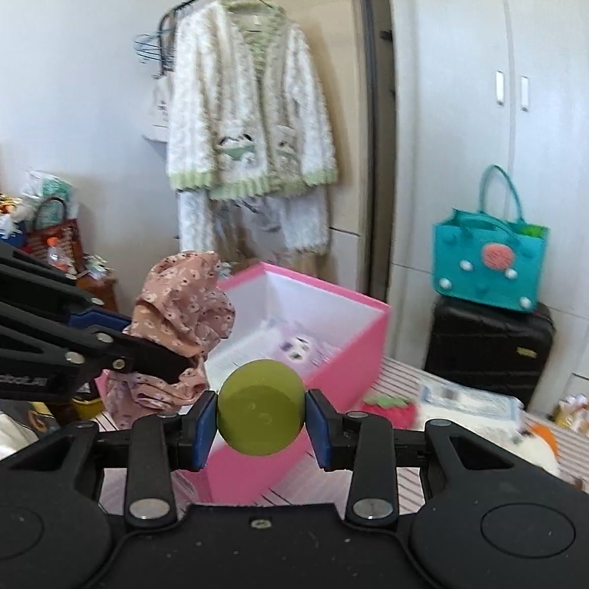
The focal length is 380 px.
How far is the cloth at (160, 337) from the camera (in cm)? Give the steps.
True span ≈ 4.3 cm
Edges: (129, 323), (206, 359)
Span in the image = √((206 - 129)² + (359 - 323)²) = 85 px
Depth = focal length × true span / span in the image = 380 × 4.3 / 85 = 19.2 cm
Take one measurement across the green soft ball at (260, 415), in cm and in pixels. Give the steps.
True span ≈ 4.1 cm
Edges: (260, 456), (262, 360)
Span in the image = √((262 - 260)² + (456 - 360)²) = 96 px
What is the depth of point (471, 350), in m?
0.847
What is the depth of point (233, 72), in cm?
89.1
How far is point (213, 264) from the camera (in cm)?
18.9
